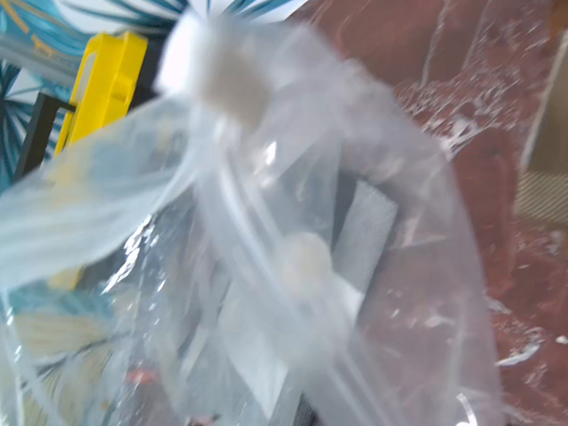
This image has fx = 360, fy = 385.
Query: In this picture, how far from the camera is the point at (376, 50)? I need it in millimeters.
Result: 383 millimeters
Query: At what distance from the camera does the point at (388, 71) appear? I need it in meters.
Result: 0.361 meters
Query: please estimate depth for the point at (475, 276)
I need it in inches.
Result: 9.5 inches
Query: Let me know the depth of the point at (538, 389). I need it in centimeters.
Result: 19.1 centimeters
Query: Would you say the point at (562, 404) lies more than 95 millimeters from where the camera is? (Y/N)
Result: Y
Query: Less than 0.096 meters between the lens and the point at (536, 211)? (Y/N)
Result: N
